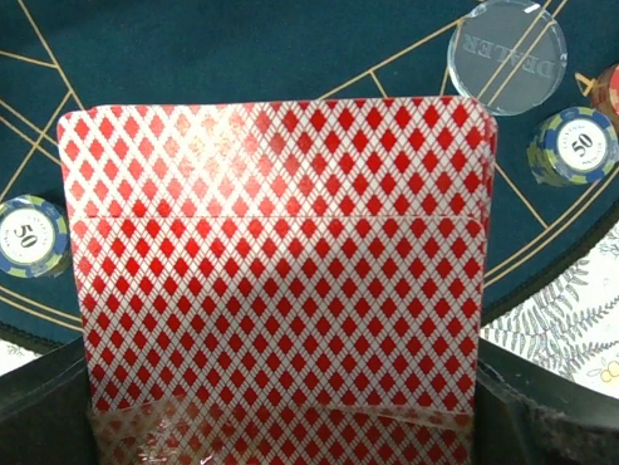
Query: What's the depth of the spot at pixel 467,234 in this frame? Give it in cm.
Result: 8.2 cm
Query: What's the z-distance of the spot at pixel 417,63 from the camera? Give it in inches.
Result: 11.9 in
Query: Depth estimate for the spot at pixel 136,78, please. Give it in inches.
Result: 11.4 in
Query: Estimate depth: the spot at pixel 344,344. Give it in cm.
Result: 8.5 cm
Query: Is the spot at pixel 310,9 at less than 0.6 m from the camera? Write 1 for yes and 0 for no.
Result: 1
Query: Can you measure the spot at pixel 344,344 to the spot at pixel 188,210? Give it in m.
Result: 0.032 m
